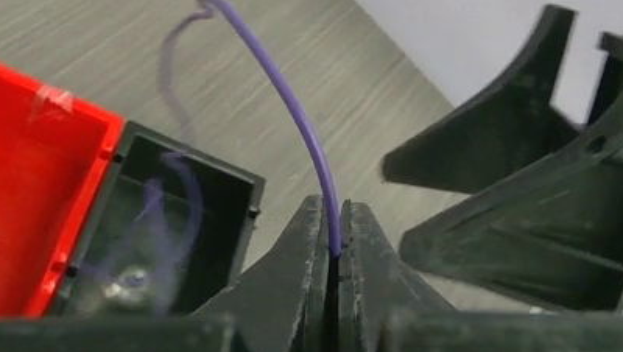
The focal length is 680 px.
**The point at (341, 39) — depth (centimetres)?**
about 76.2 cm

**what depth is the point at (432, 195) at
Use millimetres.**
about 741 mm

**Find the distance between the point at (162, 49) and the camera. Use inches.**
about 25.5 in

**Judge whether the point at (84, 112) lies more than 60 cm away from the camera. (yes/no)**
no

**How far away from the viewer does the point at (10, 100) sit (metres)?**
about 0.504 m

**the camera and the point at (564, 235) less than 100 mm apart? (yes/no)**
no

